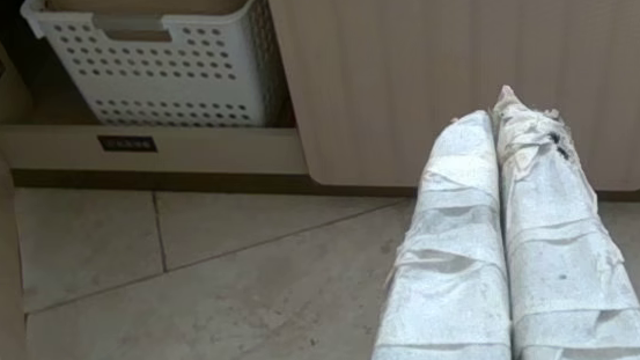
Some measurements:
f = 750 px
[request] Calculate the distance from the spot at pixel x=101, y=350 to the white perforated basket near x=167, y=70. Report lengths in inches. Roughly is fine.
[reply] 13 inches
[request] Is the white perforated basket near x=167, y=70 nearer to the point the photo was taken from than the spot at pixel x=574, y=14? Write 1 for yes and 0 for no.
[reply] 0
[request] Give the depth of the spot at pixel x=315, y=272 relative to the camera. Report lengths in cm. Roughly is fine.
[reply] 91 centimetres
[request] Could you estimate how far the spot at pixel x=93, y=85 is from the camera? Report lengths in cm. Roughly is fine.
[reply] 93 centimetres
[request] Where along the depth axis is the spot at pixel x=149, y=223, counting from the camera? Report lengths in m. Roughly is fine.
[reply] 1.00 metres
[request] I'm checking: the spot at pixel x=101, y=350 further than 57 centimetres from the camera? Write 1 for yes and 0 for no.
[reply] 1
